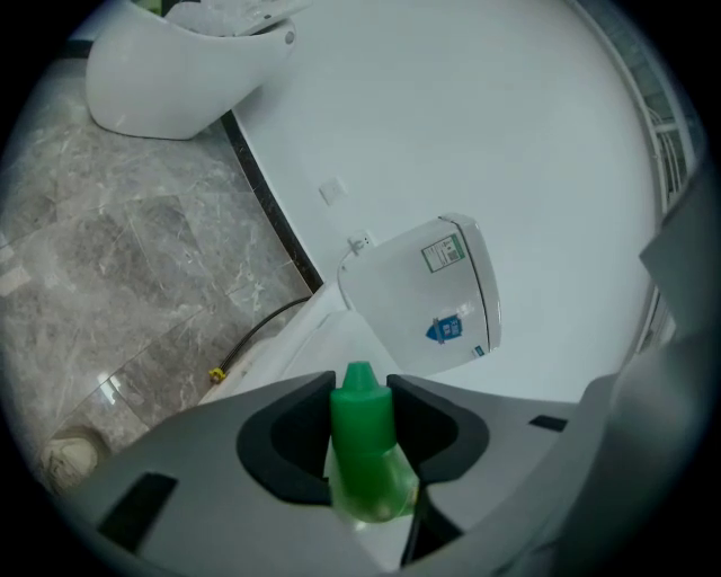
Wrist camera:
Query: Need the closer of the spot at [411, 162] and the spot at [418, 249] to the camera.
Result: spot at [418, 249]
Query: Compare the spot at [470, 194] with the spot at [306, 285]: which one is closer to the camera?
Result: spot at [470, 194]
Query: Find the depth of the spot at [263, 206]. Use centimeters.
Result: 116
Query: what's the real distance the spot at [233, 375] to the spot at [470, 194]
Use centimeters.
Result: 154
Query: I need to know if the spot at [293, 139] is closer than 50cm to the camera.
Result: no
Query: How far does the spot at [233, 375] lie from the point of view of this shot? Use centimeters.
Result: 56
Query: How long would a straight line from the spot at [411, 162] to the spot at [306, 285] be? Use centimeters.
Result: 114
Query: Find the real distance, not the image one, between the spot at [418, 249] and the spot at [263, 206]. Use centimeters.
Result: 129
